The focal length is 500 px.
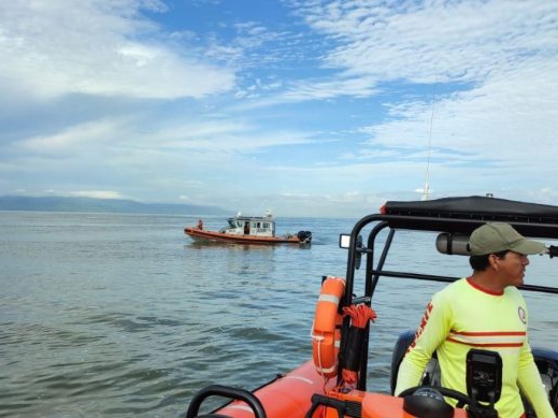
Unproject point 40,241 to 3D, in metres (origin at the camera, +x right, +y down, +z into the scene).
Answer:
(-21.39, 2.90, 44.30)

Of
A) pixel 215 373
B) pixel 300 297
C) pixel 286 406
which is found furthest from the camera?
pixel 300 297

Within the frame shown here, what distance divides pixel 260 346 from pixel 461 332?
7.82 m

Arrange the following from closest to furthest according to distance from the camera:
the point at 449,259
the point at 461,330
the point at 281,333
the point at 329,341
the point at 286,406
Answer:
1. the point at 461,330
2. the point at 329,341
3. the point at 286,406
4. the point at 281,333
5. the point at 449,259

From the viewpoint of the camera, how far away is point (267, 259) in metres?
32.4

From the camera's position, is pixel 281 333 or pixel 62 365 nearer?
pixel 62 365

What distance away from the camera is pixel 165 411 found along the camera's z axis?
6.40 m

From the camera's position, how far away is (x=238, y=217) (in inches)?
1650

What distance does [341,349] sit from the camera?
299 centimetres

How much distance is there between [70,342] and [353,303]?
8437 millimetres

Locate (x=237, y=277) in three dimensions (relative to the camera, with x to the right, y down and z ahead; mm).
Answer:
(-1921, 3148, 22899)

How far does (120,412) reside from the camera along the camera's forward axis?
635cm

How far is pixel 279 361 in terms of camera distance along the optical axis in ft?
28.4

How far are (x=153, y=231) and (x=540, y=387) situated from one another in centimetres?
7242

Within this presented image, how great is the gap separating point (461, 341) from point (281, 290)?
16445 millimetres

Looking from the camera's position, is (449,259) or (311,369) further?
(449,259)

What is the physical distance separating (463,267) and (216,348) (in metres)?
21.6

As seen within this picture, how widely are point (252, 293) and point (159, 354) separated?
8827 mm

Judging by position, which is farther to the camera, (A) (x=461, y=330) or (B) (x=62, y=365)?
(B) (x=62, y=365)

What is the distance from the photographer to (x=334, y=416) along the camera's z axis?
2707 mm

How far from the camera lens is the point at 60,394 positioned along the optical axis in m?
6.95

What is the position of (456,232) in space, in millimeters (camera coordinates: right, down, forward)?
(1114, 149, 3202)

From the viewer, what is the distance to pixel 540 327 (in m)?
11.9
